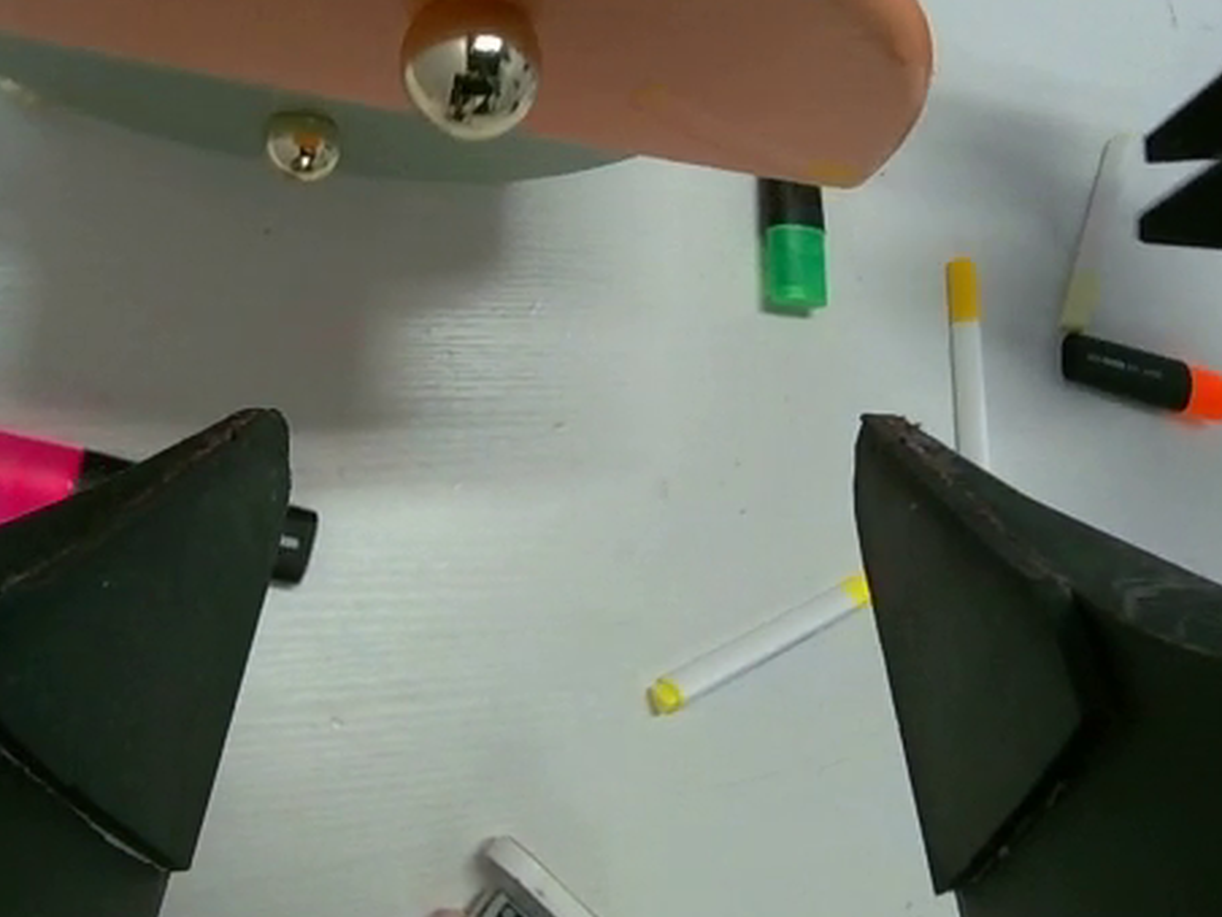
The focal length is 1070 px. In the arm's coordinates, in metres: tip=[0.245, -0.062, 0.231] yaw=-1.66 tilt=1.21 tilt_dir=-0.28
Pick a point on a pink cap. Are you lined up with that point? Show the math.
Pink cap: at (4, 474)
Where the gripper would land if it went straight down: (272, 537)
Gap right in the image ≈ -0.078 m
Gap up in the image ≈ 0.013 m
Image right, in the arm's axes = (cos(yaw), sin(yaw)) = (cos(-1.66), sin(-1.66)) = (-0.089, -0.996)
Image up, in the arm's axes = (-sin(yaw), cos(yaw)) = (0.996, -0.089)
Move = gap right * image right + gap up * image up = -0.078 * (-0.089, -0.996) + 0.013 * (0.996, -0.089) = (0.020, 0.077) m
New position = tip + move = (0.245, -0.062) + (0.020, 0.077) = (0.265, 0.015) m
Distance to move = sqrt(0.020^2 + 0.077^2) = 0.080 m
Lined up (within 0.02 m)? 0.080 >= 0.02, so no
